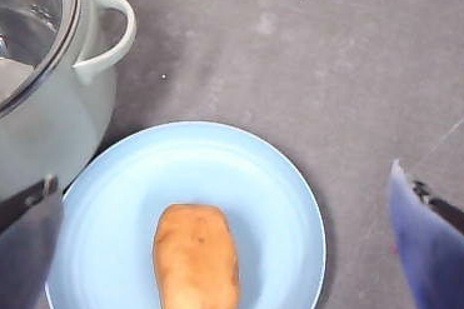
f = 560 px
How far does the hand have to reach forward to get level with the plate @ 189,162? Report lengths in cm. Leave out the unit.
29.1

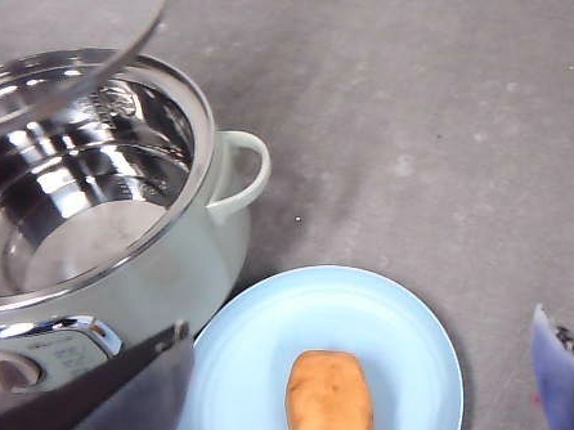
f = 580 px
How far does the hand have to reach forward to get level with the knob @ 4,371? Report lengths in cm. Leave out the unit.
18.5

